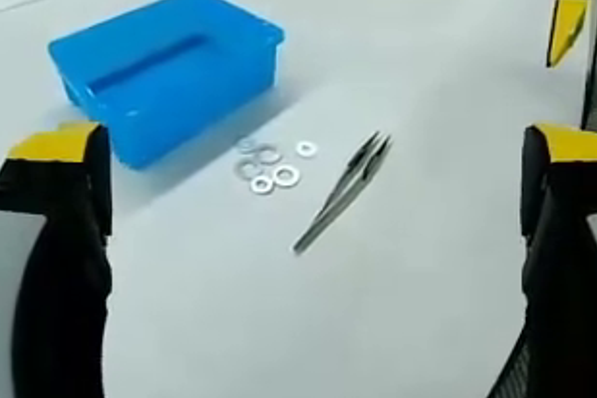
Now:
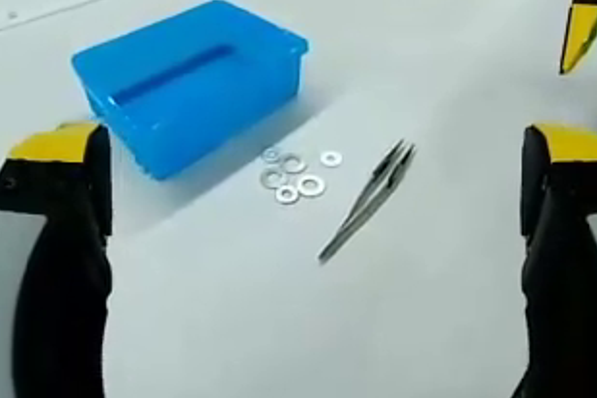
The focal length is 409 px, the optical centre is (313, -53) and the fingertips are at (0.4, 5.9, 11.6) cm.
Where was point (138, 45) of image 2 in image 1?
[114, 33]
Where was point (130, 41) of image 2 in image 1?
[106, 29]
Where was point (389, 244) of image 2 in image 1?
[365, 236]
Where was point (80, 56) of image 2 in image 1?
[57, 45]
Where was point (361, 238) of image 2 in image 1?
[336, 229]
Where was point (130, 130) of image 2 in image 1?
[107, 118]
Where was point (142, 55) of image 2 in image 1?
[118, 43]
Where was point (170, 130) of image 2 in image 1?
[147, 118]
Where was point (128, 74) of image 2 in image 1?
[104, 62]
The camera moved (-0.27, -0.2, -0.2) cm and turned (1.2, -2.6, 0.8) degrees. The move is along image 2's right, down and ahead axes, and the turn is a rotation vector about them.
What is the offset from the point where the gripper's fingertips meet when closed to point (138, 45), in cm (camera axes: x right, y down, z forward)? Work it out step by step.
In image 1: (114, 33)
Lens distortion: too large to triangulate
Depth ≈ 32.8 cm
Right of the camera ≈ -15.4 cm
Down from the camera ≈ 8.6 cm
Offset = (right, down, depth) − fingertips = (-15.4, 8.6, 32.8) − (0.4, 5.9, 11.6) = (-15.8, 2.7, 21.2) cm
Between the fingers? no
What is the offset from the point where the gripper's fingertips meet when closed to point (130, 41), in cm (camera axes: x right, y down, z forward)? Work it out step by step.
In image 1: (106, 29)
Lens distortion: too large to triangulate
Depth ≈ 32.2 cm
Right of the camera ≈ -15.9 cm
Down from the camera ≈ 8.1 cm
Offset = (right, down, depth) − fingertips = (-15.9, 8.1, 32.2) − (0.4, 5.9, 11.6) = (-16.3, 2.2, 20.6) cm
Between the fingers? no
